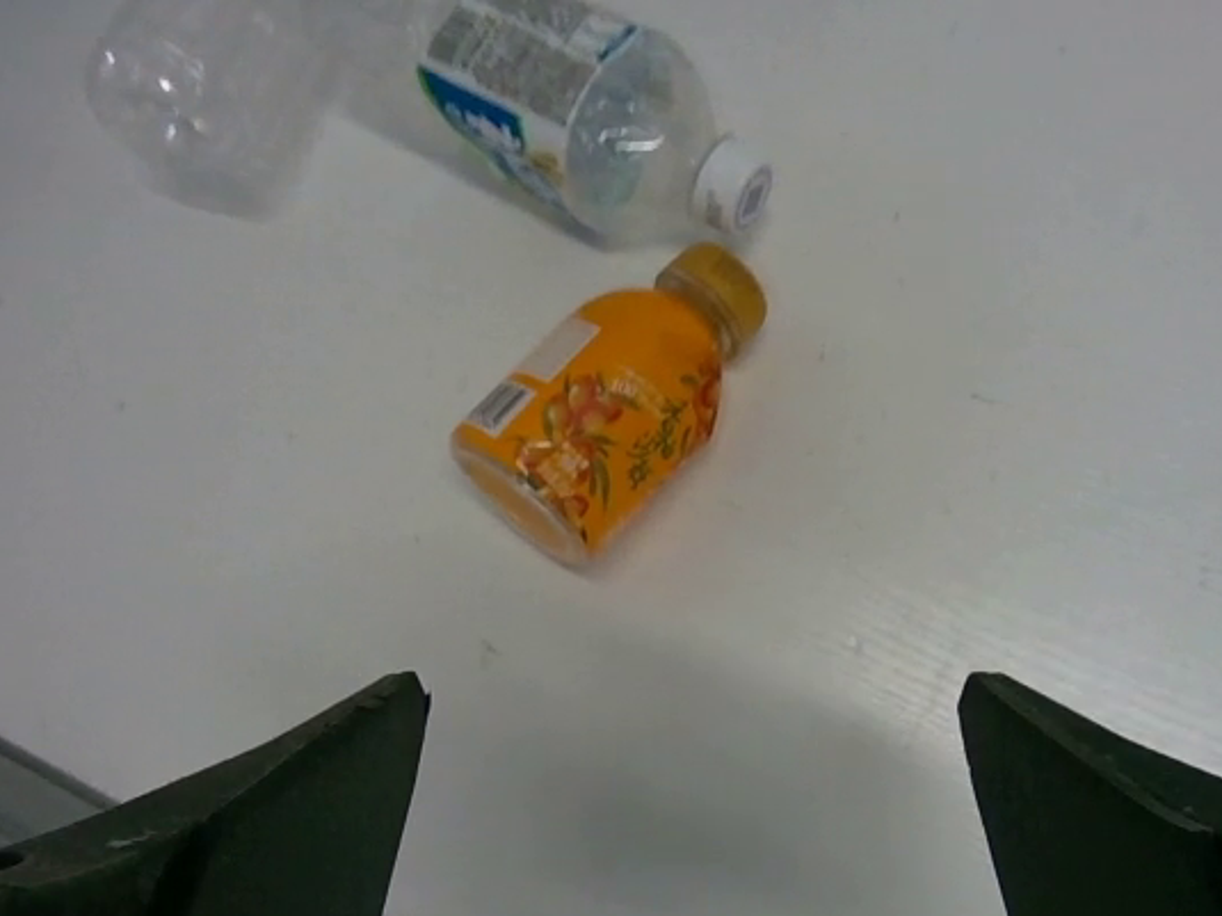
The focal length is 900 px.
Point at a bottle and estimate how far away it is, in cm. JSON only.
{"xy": [611, 405], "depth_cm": 28.2}
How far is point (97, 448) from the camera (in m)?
0.386
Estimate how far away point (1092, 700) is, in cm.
30.2
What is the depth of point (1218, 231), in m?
0.325
